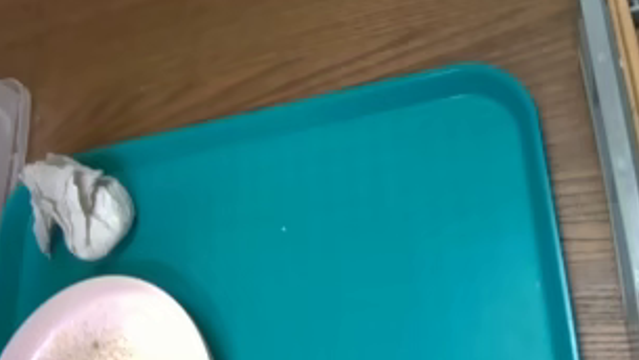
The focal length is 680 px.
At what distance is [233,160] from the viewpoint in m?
0.49

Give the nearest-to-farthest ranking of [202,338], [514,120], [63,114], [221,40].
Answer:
[514,120]
[202,338]
[221,40]
[63,114]

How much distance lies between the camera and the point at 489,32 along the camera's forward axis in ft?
1.43

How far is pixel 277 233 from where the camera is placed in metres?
0.45

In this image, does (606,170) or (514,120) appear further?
(514,120)

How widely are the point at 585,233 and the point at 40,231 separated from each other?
37.6cm

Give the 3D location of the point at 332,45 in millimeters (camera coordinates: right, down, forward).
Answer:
(10, -97, 486)

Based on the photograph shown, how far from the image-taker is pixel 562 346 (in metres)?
0.35

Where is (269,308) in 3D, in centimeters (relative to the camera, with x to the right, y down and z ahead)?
(-3.0, 8.1, 43.9)

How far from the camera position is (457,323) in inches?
15.12

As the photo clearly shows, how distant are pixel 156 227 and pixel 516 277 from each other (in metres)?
0.26

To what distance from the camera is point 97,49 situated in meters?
0.59

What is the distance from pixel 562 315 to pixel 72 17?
1.584 feet

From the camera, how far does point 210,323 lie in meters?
0.46

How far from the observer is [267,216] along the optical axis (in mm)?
462

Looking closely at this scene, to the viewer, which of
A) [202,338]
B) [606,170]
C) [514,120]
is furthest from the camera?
[202,338]

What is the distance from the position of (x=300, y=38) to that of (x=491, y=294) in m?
0.23

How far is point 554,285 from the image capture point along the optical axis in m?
0.36

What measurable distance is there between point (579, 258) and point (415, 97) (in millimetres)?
146

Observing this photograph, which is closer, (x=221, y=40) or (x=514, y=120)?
(x=514, y=120)

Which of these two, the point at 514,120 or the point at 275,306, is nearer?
the point at 514,120

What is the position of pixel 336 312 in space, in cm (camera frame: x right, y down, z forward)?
(1.2, 8.1, 41.9)

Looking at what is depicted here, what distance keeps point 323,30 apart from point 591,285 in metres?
0.26
